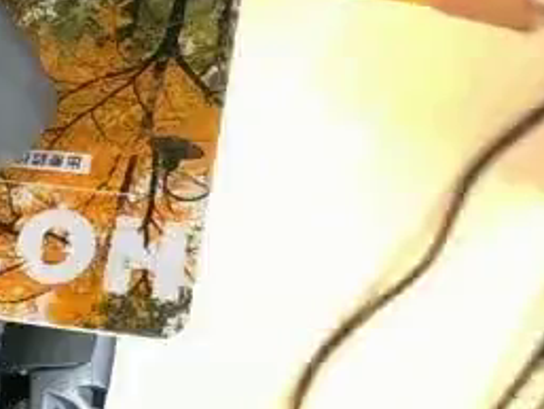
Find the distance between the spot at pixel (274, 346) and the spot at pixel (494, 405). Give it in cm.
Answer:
20 centimetres.
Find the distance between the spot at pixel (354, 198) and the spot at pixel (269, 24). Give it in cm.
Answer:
9 centimetres.
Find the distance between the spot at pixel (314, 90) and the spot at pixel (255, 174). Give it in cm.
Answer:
4 centimetres.
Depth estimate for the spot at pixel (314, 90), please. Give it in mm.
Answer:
343 millimetres.
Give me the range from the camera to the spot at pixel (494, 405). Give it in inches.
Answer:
21 inches.
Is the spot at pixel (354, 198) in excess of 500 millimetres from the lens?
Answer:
No.
